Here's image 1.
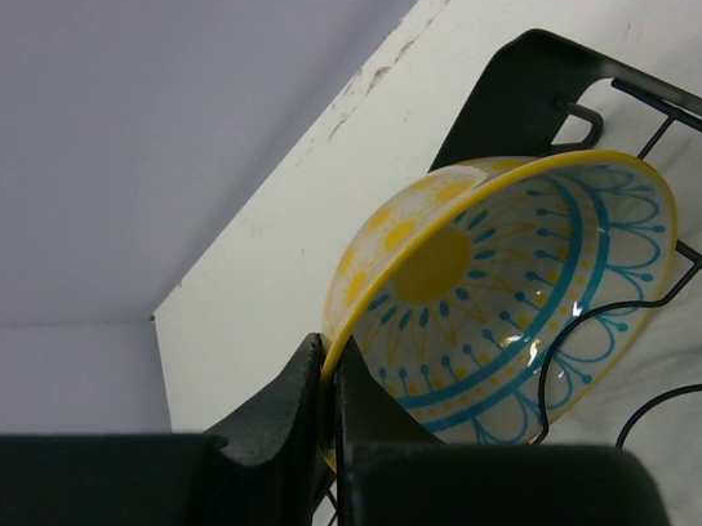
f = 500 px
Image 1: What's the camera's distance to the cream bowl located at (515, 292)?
187 mm.

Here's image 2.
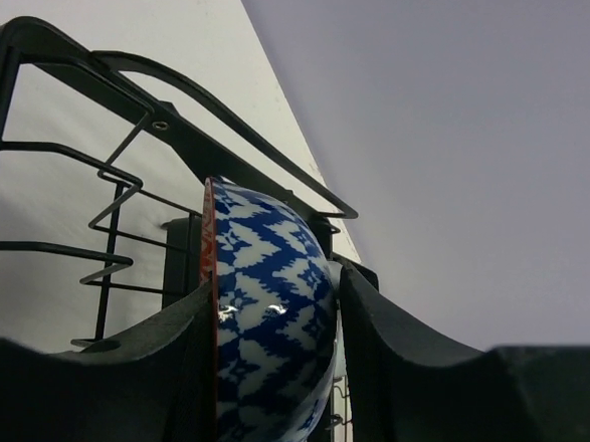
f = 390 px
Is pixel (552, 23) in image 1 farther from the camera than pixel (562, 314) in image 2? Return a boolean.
False

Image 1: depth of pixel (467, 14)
240 mm.

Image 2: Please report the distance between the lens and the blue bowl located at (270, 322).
103 mm.

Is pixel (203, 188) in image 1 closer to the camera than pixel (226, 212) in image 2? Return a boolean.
False

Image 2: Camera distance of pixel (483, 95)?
492 mm.

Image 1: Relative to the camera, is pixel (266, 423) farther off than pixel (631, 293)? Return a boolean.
False

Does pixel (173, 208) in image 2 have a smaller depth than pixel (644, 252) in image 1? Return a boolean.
False

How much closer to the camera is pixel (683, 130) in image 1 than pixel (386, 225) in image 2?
549 mm.

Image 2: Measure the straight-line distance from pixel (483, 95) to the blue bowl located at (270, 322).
497 mm.

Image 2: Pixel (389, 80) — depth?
500 mm.

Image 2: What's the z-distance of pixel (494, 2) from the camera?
411 mm.

